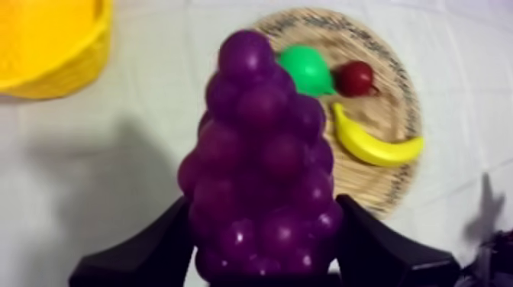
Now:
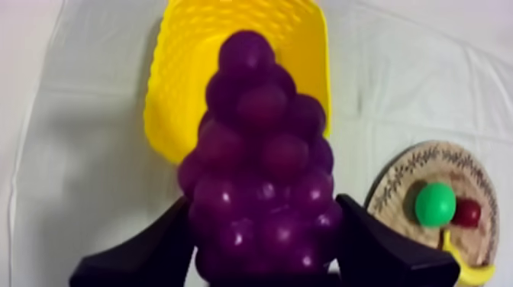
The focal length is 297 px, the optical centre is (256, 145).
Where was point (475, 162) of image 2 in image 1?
[357, 25]
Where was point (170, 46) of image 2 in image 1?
out of view
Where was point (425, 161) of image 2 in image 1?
[283, 32]
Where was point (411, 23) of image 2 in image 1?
out of view
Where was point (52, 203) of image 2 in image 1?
out of view
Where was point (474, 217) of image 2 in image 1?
[366, 80]
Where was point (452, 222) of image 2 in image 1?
[342, 93]
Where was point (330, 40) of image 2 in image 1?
out of view
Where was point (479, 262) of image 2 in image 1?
[400, 138]
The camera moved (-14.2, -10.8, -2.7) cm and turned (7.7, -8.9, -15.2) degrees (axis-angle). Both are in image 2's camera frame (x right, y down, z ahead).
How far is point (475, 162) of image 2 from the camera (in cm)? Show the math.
Same point in image 1: (357, 25)
Lens distortion: too large to triangulate
Depth by eye ≈ 42.9 cm
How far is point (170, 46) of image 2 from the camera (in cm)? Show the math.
Same point in image 1: out of view, so can't triangulate
Depth by eye ≈ 33.1 cm
